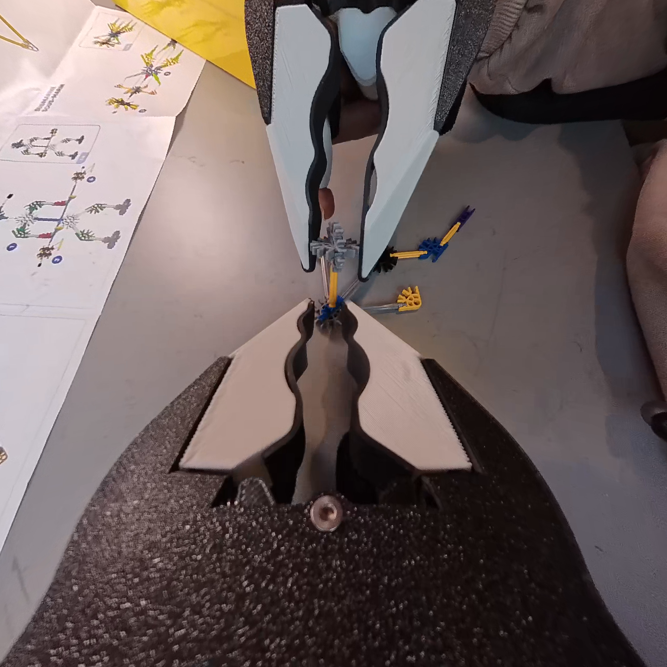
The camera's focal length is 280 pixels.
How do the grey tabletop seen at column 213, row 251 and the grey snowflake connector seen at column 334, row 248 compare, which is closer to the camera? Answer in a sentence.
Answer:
The grey snowflake connector is closest.
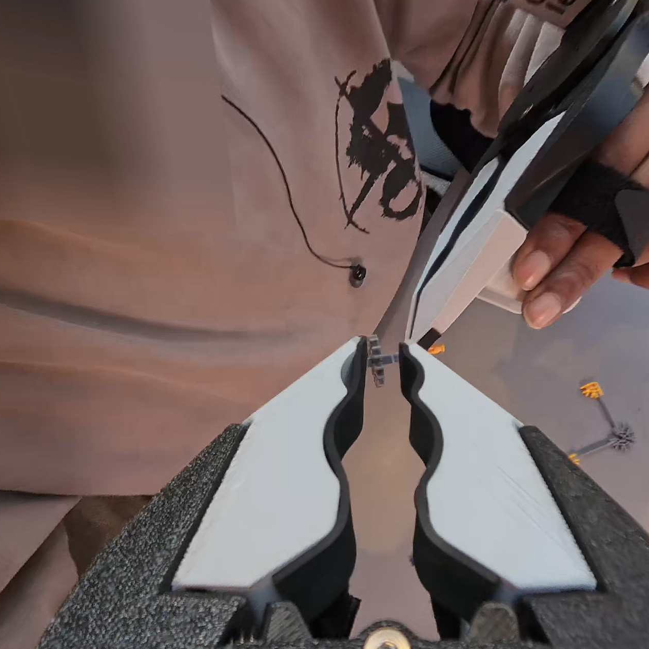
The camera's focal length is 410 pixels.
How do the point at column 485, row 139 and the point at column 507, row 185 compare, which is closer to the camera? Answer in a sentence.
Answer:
The point at column 507, row 185 is closest.
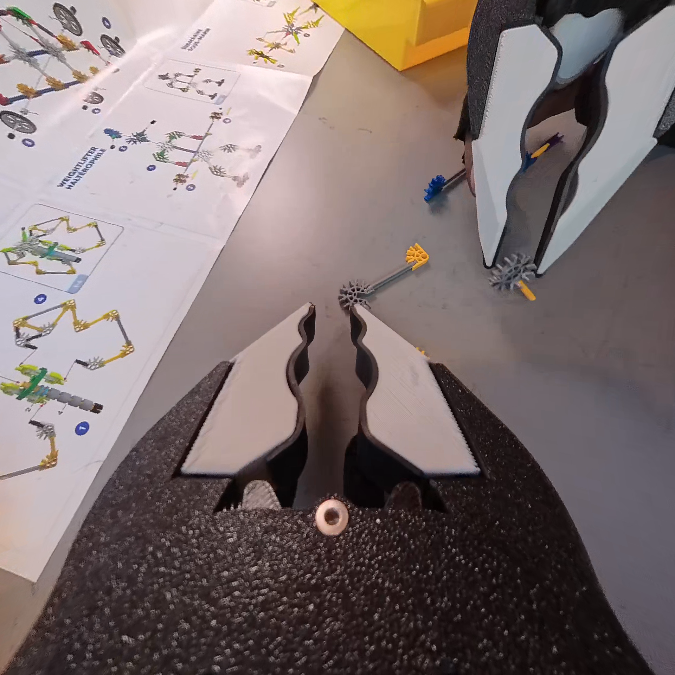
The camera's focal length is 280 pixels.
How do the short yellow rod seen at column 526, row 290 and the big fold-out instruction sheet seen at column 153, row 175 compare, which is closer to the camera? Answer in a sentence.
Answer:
The short yellow rod is closest.
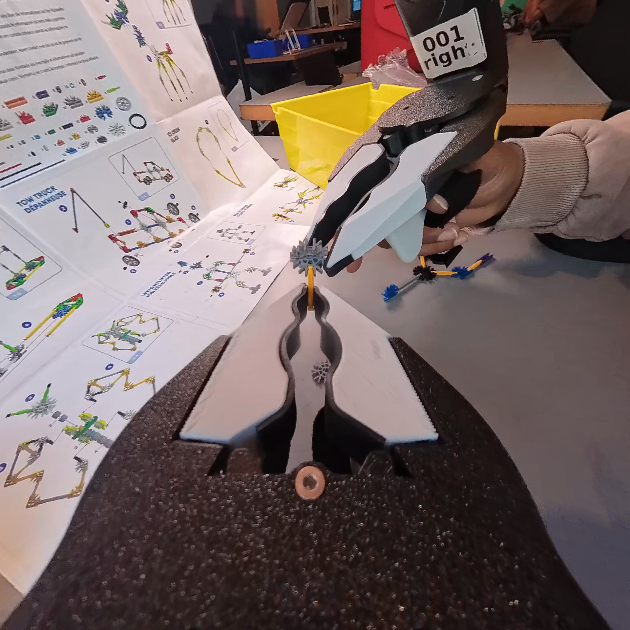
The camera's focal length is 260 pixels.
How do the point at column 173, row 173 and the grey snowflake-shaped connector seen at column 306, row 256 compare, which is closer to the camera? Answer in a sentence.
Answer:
The grey snowflake-shaped connector seen at column 306, row 256 is closest.
